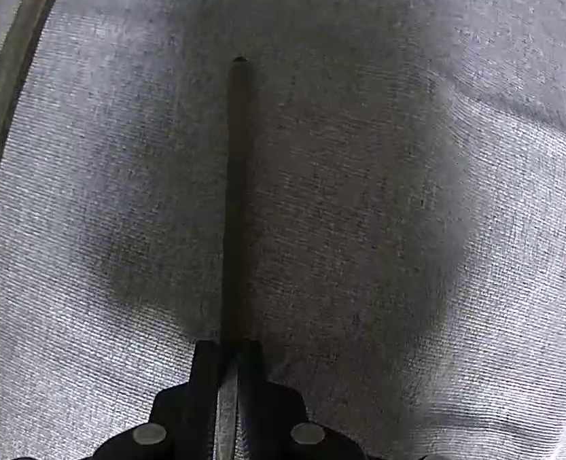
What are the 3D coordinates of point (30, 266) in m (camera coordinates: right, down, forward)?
(-0.083, 0.012, 0.120)

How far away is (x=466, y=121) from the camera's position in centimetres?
13.4

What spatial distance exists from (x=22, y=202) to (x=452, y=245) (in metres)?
0.145

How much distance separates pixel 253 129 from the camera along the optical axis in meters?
0.127

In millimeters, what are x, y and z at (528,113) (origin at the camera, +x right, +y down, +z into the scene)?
(96, -45, 138)

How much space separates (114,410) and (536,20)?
226 millimetres

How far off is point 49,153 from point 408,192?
0.388 ft

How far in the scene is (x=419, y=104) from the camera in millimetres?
133

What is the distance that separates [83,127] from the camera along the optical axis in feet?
0.401

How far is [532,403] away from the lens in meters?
0.137

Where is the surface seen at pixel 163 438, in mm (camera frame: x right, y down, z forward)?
(-23, 43, 75)

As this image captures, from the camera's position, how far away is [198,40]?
12.6cm

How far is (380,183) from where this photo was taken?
0.430 feet

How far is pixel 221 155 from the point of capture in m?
0.127

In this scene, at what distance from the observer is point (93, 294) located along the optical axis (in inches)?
4.82

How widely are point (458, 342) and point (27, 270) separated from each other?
0.492 feet

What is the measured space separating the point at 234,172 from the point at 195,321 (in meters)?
0.048
